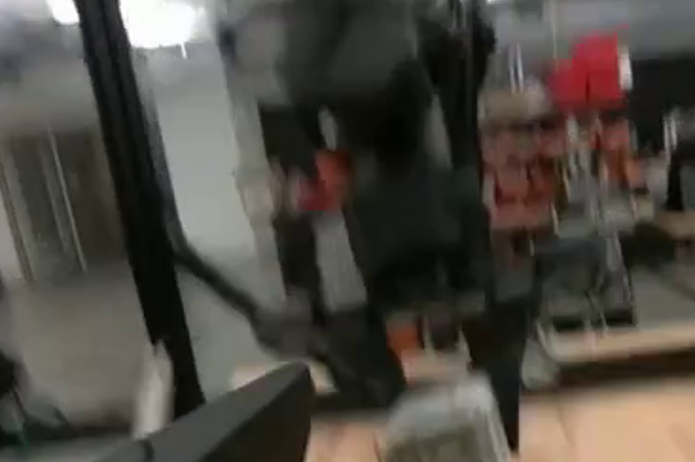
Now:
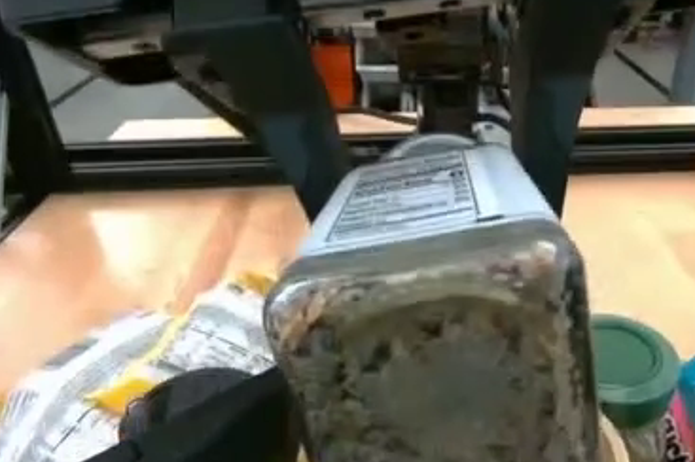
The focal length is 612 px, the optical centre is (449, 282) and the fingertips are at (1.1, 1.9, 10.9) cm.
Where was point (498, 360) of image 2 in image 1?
[460, 458]
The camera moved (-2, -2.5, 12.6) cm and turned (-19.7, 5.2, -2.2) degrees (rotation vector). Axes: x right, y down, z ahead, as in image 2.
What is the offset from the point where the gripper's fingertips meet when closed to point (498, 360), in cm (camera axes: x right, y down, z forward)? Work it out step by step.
Match in image 1: (460, 458)
Lens distortion: small
With the camera's turn undone = (460, 458) rotated by (19.7, -5.2, 2.2) degrees = (402, 242)
Disparity in y = 242 − 360 = -118 px
Pixels from centre = 242 − 282 = -40 px
Depth = (focal length × move down − pixels from centre × move ahead) / disparity = (612 × (-2.5) − (-40) × 12.6) / (-118) = (-1530 − (-504)) / (-118) = -1026 / (-118) = 8.7 cm
Right of the camera = (x − centre x) × depth / focal length = (498 − 449) × 8.7 / 612 = 0.7 cm
Down from the camera = (y − centre y) × depth / focal length = (360 − 282) × 8.7 / 612 = 1.1 cm
From the fingertips = (right, down, depth) − fingertips = (0.7, 1.1, 8.7) − (1.1, 1.9, 10.9) = (-0.4, -0.8, -2.2) cm
If I closed now, would that point be between the fingertips? maybe
